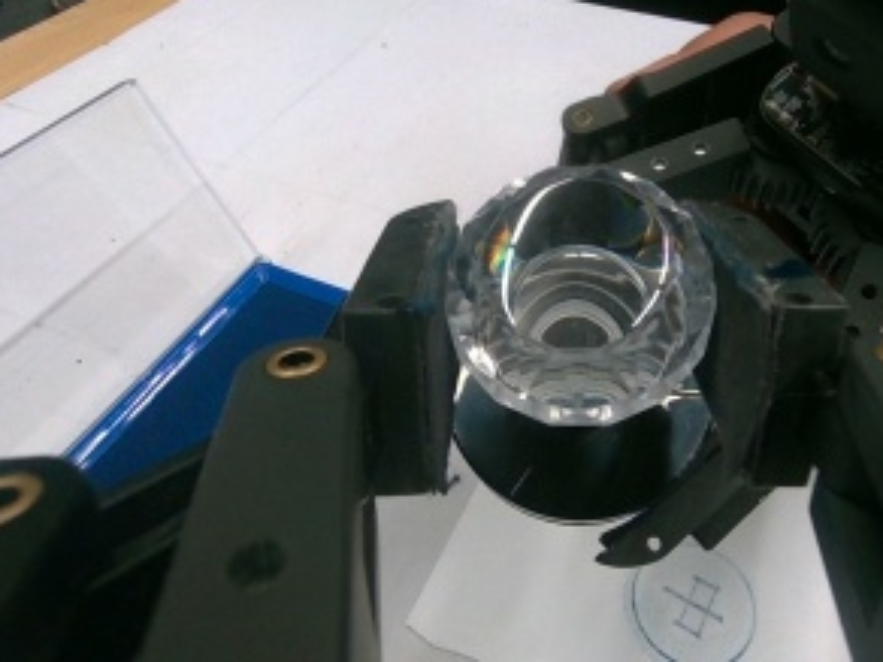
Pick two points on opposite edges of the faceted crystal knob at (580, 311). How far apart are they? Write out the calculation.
Actual span ≈ 3.6 cm
Endpoints: (580, 167), (580, 424)
Apparent span = 424 - 167 = 257 px
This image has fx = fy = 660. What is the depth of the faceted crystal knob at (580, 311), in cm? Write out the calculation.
Distance = focal length · actual span / apparent span = 660 · 3.6 / 257 = 9.2 cm
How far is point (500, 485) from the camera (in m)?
0.11
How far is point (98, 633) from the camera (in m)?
0.06
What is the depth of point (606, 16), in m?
0.49
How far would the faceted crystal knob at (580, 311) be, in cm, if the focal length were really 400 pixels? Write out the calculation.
Distance = focal length · actual span / apparent span = 400 · 3.6 / 257 = 5.6 cm
